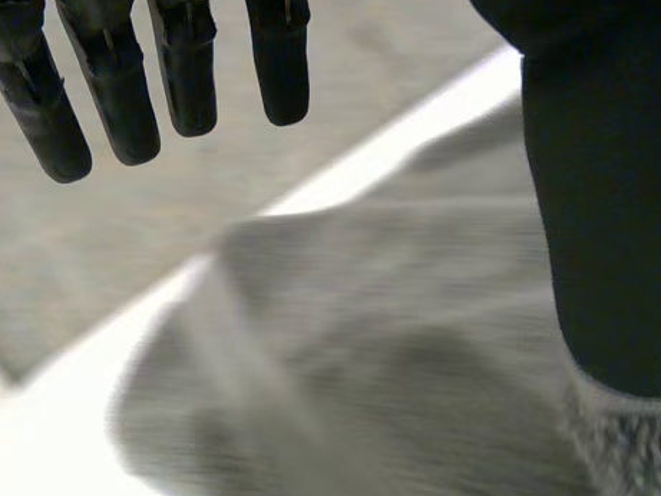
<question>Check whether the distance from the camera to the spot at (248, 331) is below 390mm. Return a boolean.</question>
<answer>True</answer>
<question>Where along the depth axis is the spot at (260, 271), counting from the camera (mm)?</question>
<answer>Roughly 364mm.</answer>
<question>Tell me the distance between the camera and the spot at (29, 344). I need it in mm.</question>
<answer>Roughly 648mm.</answer>
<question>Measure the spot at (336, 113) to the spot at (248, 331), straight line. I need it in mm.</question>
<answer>Roughly 455mm.</answer>
